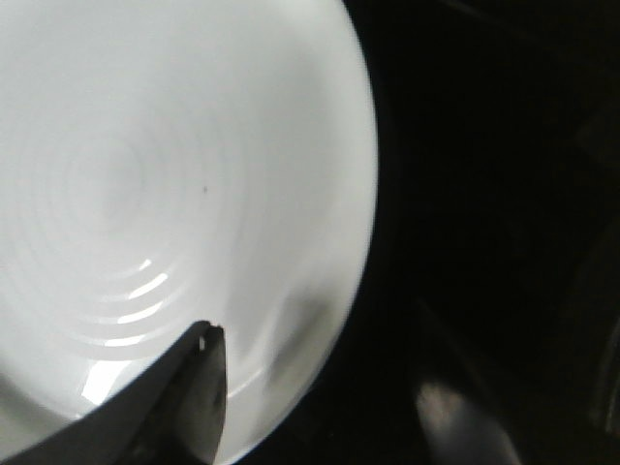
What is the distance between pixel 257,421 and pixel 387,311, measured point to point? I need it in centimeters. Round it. 4 centimeters or so.
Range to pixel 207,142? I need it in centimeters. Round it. I'd say 14 centimeters.
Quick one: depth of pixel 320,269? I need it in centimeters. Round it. I'd estimate 12 centimeters.
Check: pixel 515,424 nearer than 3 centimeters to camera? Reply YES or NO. NO
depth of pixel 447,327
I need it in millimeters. That's 102 millimeters.
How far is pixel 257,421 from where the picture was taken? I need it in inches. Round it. The camera is 5 inches from pixel 257,421.
